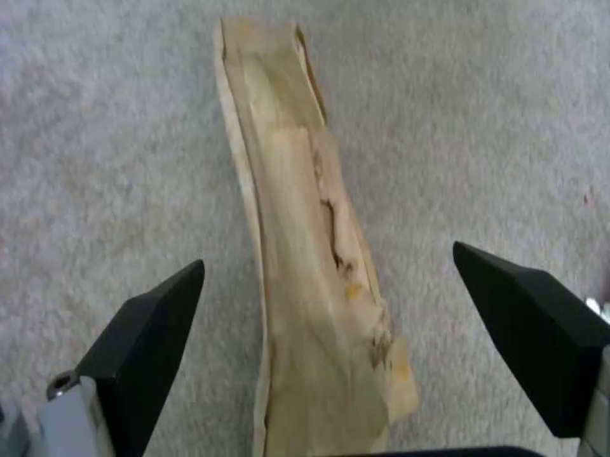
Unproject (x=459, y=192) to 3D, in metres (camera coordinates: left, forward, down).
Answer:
(-0.108, 0.219, -0.017)

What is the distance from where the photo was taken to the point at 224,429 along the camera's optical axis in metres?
0.15

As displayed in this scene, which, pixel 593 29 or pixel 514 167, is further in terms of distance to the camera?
pixel 593 29

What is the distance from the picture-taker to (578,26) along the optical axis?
297 mm

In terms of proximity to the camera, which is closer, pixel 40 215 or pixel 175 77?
pixel 40 215

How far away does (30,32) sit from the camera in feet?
0.56

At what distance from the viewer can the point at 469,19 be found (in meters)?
0.27

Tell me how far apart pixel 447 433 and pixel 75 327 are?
199 millimetres

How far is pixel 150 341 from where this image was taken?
0.09 m

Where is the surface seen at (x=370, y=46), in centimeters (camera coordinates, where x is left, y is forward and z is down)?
(-4.8, 23.0, -9.8)

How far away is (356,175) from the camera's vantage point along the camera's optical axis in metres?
0.20

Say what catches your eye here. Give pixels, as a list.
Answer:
- wrapper [311, 280]

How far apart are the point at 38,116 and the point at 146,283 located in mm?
88

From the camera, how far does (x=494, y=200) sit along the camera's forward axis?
0.23 meters

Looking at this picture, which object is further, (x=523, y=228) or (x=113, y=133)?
(x=523, y=228)

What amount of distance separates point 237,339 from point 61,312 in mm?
82

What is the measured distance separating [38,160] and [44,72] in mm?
39

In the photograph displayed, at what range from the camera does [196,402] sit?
0.15m
